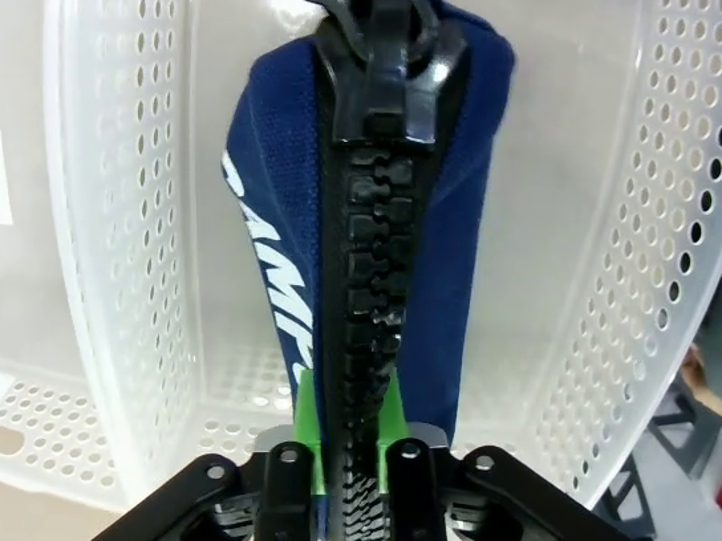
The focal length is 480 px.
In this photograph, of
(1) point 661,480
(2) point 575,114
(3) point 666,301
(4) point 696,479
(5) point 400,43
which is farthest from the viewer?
(1) point 661,480

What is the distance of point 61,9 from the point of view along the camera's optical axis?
9.5 cm

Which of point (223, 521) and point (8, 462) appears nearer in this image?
point (223, 521)

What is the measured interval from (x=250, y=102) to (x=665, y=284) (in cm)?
15.9

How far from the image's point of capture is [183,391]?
0.227 meters

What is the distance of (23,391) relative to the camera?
0.771 ft

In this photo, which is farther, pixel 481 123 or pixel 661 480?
pixel 661 480

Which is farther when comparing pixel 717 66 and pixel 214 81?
pixel 214 81

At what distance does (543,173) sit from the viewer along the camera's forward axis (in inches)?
7.50

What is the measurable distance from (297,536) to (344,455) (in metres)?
0.035

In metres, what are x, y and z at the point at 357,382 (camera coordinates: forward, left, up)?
(0.100, 0.001, -0.024)

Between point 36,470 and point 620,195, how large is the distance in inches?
12.36

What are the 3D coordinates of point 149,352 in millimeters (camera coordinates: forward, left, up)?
(182, 86, -34)

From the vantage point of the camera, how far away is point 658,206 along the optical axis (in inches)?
6.45

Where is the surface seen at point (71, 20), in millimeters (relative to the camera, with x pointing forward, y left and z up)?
(98, 76, 66)

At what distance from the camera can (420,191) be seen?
8.3 cm

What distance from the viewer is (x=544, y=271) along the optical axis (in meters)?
0.213

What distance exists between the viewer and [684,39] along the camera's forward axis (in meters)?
0.138

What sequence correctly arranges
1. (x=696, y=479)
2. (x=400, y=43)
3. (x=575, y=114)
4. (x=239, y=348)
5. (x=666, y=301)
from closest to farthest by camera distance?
(x=400, y=43), (x=666, y=301), (x=575, y=114), (x=239, y=348), (x=696, y=479)

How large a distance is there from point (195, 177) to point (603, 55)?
0.581 ft

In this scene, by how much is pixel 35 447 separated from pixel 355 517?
0.199 m

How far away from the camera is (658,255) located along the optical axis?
16.4 cm

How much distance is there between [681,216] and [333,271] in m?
0.141
